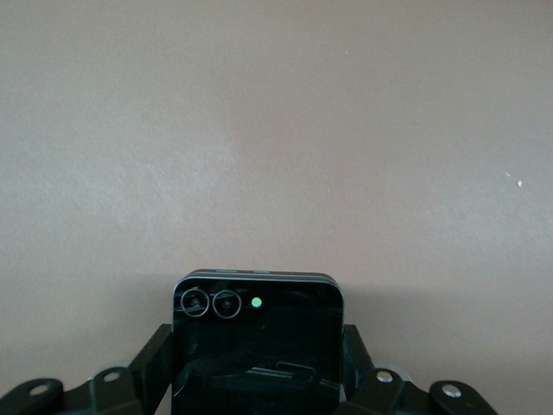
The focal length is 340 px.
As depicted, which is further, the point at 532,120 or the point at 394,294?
the point at 532,120

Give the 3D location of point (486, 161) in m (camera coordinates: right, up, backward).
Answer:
(0.136, 0.033, -0.218)

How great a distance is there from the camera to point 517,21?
0.755ft

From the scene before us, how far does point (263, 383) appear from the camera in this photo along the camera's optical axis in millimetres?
135

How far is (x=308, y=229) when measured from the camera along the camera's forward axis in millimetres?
200

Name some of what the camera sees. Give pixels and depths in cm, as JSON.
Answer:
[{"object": "small black phone", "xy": [258, 316], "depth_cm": 13.4}]

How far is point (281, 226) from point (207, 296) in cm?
7.5

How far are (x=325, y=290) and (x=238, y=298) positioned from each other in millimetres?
35

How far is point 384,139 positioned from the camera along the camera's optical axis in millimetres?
211

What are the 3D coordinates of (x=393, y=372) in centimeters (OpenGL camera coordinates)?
(3.8, -5.3, -11.0)

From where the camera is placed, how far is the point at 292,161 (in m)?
0.20

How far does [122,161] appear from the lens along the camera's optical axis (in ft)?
0.62

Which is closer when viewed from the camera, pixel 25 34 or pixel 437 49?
pixel 25 34

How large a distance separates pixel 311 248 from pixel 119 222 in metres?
0.11

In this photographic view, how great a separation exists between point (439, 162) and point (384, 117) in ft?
0.15

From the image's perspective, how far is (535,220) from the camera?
21.9 cm

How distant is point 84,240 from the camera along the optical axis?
0.18 meters
